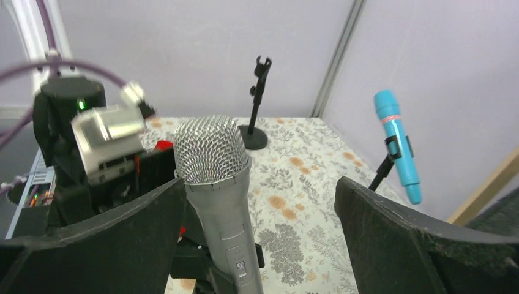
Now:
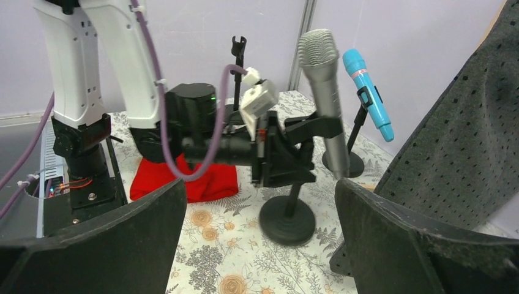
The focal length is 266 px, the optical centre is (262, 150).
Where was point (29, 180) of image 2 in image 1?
[14, 183]
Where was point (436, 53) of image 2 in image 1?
[486, 107]
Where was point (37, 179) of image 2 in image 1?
[23, 183]
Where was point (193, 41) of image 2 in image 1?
[217, 55]
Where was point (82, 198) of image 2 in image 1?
[61, 214]
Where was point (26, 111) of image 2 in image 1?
hidden
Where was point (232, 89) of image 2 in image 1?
[251, 108]
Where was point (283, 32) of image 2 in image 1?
[315, 56]
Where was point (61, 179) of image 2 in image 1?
[48, 186]
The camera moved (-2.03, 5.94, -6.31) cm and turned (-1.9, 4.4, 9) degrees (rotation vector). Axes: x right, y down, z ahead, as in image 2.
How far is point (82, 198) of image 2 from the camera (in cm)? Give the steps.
In image 1: (61, 214)
Lens distortion: small
With the camera's turn undone = (61, 214) rotated by (1.9, -4.4, -9) degrees = (42, 242)
Shift in y = 242 - 198 = 44 px
Pixels from centre = 242 - 150 = 92 px
Depth = (focal length * move down - pixels from centre * move ahead) / shift = (266 * 5.94 - 92 * (-6.31)) / 44 = (1580.04 - (-580.52)) / 44 = 2160.56 / 44 = 49.1 cm
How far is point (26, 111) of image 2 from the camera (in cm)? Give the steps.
In image 1: hidden, so can't triangulate
Estimated depth ≈ 69.7 cm
